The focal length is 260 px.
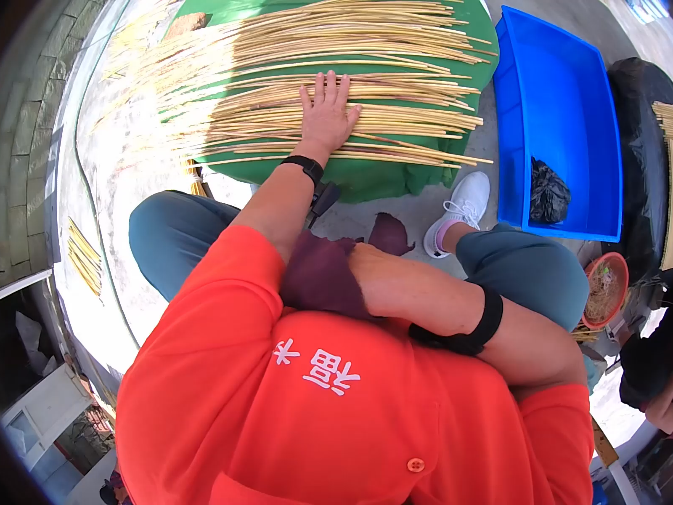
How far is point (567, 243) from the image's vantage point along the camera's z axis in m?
0.612

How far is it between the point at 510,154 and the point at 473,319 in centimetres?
57.7

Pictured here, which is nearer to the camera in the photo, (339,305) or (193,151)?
(339,305)

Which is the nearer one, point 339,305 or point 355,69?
point 339,305

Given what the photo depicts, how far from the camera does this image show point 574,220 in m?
0.537

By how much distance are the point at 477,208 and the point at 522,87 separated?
345 mm

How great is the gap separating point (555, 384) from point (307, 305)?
0.273 metres

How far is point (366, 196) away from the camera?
0.653 metres

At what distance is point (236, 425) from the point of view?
118 millimetres

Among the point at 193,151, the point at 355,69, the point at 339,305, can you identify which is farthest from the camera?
the point at 193,151

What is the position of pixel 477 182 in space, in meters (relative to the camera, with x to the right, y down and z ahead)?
(0.362, -0.183, 0.581)

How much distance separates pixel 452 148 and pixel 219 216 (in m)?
0.579

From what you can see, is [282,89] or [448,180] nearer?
[282,89]

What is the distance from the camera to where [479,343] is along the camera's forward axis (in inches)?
7.76

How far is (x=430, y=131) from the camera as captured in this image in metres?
0.419

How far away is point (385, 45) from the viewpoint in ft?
1.262

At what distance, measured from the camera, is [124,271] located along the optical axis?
0.903 metres

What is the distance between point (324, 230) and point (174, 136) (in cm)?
47.6

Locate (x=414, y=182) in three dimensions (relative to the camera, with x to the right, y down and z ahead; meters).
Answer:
(0.199, -0.181, 0.629)

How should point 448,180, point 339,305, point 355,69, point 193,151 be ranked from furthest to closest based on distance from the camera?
1. point 448,180
2. point 193,151
3. point 355,69
4. point 339,305

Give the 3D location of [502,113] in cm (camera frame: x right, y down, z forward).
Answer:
(45.0, -38.6, 52.9)

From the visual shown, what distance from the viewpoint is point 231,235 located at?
0.252m

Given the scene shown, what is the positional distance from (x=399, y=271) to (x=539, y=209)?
590 mm
